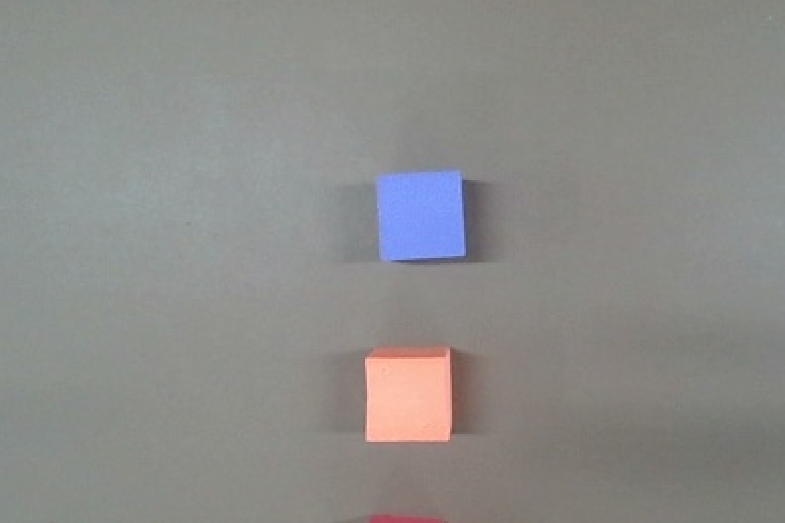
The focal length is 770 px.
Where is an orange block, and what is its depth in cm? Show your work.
Location: (409, 379)
Endpoints: (367, 394), (450, 394)
Size in the image = 450 - 367 = 83 px
Physical size ≈ 6.0 cm
Depth = focal length · physical size / size in the image = 770 · 6.0 / 83 = 55.7 cm
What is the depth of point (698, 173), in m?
0.60
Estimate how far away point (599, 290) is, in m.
0.61
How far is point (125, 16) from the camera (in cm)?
59.2
